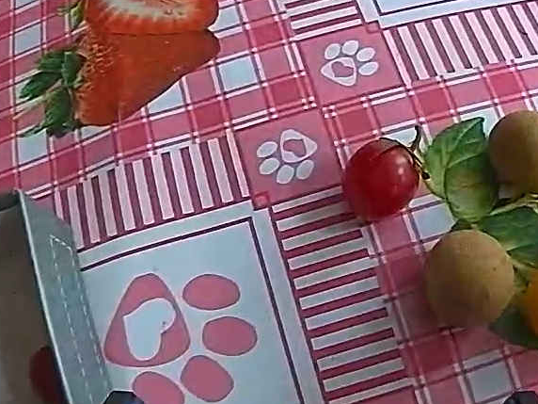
Input: A scan reads the image's pixels row by row starting from the top. Which does it reach first, the red fruit located at (x=45, y=378) or the red cherry tomato located at (x=379, y=180)?
Output: the red cherry tomato
Input: If this photo were cropped to just its left half, would most of the red cherry tomato located at (x=379, y=180) survive the crop?
Output: no
Input: To separate the red fruit located at (x=45, y=378) from the red cherry tomato located at (x=379, y=180) by inserting the gripper between them, on which side of the red cherry tomato located at (x=379, y=180) does it enter in the image, left or right?
Output: left
Input: If a level laser beam moves downward across the image from its top, which of the red fruit located at (x=45, y=378) or the red cherry tomato located at (x=379, y=180) does it cross first?
Output: the red cherry tomato
